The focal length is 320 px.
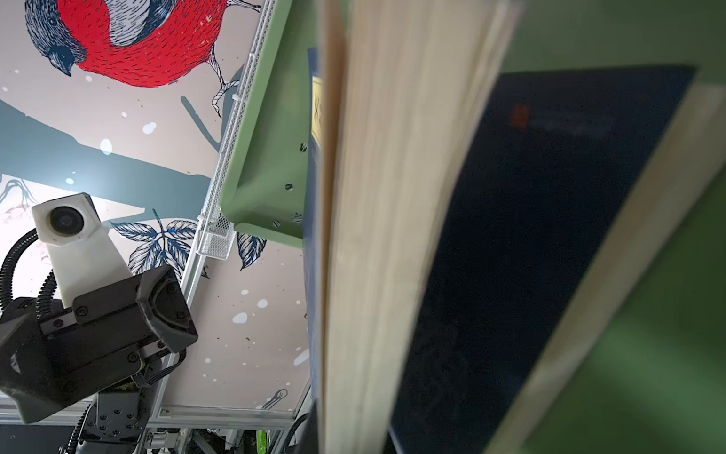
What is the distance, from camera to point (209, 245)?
0.57 m

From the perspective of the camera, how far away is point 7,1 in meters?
0.41

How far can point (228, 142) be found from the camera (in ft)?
1.76

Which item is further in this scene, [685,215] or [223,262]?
[223,262]

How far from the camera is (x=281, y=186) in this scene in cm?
23.6

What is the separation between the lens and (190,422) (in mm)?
757

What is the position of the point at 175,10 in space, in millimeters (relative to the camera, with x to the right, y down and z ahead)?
(-289, -311, 474)

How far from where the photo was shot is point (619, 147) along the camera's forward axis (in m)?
0.06

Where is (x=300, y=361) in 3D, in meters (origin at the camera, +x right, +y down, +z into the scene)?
(-0.167, 0.332, 0.828)

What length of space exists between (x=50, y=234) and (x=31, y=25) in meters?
0.42

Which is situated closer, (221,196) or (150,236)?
(221,196)

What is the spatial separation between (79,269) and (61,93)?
40.2 centimetres

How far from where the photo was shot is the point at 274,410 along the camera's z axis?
869 mm

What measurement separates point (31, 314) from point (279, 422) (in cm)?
79.4

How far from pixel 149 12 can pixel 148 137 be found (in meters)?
0.18

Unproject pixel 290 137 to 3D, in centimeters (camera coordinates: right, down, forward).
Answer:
(-5.2, -6.0, 22.4)

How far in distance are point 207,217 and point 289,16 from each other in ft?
1.50

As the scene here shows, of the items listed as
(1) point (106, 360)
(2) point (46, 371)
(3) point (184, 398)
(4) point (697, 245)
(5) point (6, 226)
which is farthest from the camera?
(3) point (184, 398)

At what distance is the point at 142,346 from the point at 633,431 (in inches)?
11.93

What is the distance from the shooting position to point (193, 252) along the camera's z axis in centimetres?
59.5

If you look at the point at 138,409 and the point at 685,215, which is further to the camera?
the point at 138,409

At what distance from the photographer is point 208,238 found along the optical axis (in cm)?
57.2

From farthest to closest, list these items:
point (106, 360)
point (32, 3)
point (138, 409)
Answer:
point (32, 3), point (138, 409), point (106, 360)
